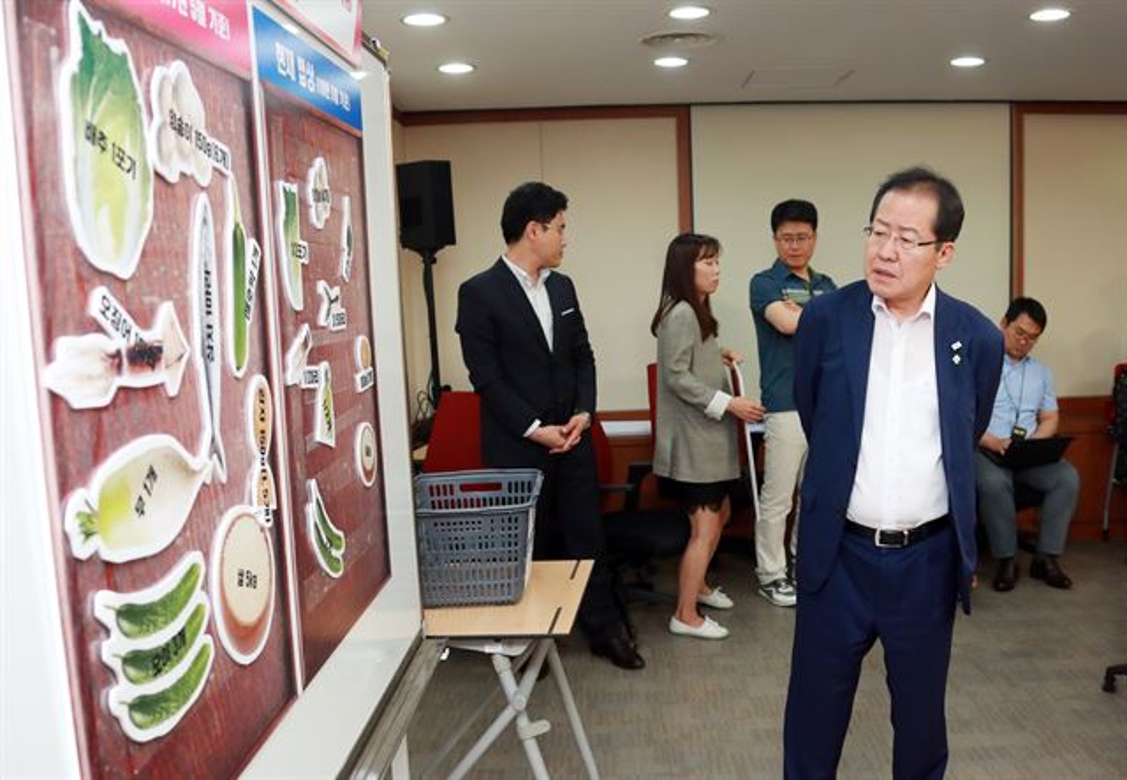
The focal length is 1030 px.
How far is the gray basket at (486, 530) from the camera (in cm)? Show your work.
Endpoints: (478, 469), (478, 606)
True size: about 28.6 cm
Apparent size = 606 - 469 = 137 px
Depth = focal length * true size / apparent size = 1030 * 28.6 / 137 = 215.0 cm
